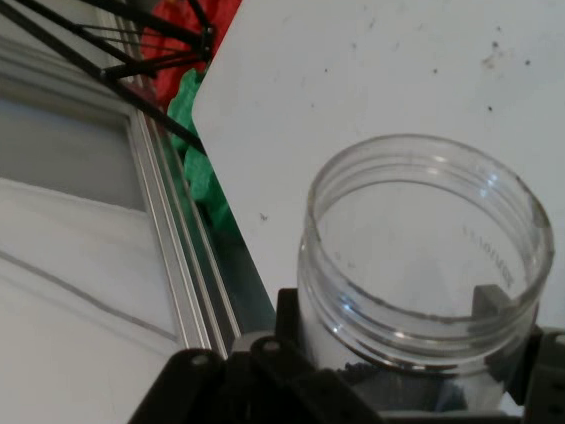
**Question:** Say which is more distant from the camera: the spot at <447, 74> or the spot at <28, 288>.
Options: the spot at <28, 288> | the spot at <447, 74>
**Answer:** the spot at <28, 288>

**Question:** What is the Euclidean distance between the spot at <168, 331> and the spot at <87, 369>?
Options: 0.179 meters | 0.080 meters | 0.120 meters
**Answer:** 0.120 meters

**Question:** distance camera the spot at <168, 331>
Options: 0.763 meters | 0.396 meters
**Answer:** 0.763 meters

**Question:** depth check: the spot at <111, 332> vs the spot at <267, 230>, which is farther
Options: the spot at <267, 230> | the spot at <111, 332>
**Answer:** the spot at <111, 332>

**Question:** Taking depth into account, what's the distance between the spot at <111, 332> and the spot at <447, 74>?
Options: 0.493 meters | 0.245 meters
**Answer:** 0.493 meters

